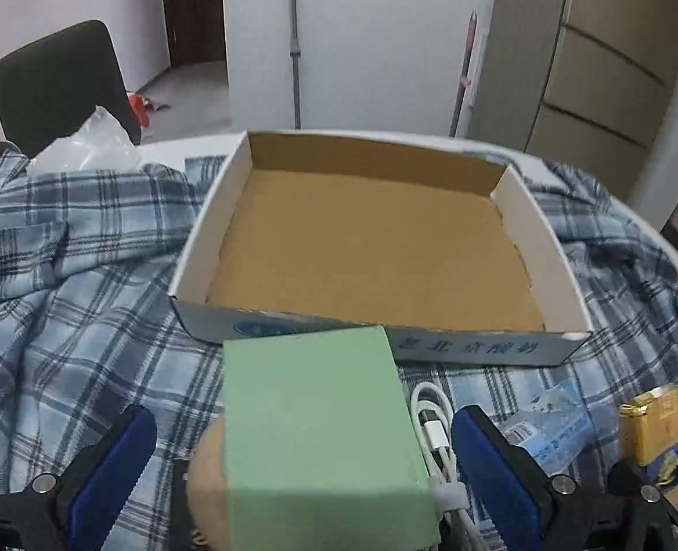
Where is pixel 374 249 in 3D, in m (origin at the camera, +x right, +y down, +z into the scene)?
(0.025, -0.019, 0.253)

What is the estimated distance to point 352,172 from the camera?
1.013 ft

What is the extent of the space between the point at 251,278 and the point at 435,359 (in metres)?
0.123

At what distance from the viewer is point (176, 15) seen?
8.999 ft

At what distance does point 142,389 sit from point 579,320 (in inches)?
10.33

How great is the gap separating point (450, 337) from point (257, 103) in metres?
1.311

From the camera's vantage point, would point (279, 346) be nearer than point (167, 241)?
Yes

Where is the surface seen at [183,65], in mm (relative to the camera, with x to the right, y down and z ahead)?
(-1679, -2429, 3262)

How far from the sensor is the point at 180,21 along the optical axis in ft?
9.204

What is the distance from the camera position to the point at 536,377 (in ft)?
0.647

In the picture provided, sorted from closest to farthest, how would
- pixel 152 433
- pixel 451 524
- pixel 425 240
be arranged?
pixel 152 433 → pixel 451 524 → pixel 425 240

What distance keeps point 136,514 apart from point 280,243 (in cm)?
19.3

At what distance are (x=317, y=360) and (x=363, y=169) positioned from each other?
0.694 feet

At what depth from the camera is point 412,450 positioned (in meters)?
0.117

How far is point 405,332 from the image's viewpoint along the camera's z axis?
16.9cm

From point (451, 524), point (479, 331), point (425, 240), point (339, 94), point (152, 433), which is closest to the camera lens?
point (152, 433)

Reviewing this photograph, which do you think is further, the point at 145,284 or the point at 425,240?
the point at 425,240

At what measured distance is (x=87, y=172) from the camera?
8.96 inches

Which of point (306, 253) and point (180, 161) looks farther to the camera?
point (180, 161)

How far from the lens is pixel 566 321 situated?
19.8cm

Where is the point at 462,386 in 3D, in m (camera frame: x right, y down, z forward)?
(0.072, 0.062, 0.189)

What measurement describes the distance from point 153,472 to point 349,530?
0.338 ft

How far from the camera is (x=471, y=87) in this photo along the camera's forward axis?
121.7 centimetres
